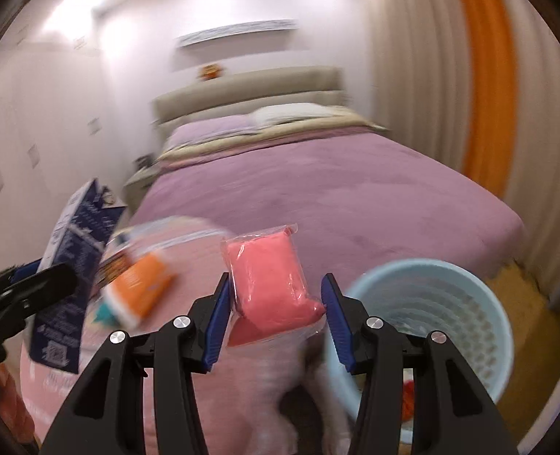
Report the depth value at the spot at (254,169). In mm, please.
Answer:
Close to 1185 mm.
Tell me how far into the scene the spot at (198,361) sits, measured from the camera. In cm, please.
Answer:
The depth is 5.6 cm.
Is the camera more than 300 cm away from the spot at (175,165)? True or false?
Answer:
False.
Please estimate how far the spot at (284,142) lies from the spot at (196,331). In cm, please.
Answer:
That's roughly 158.7 cm.
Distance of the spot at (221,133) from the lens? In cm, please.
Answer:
148.8 cm.
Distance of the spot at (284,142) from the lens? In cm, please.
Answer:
Roughly 151.9 cm.
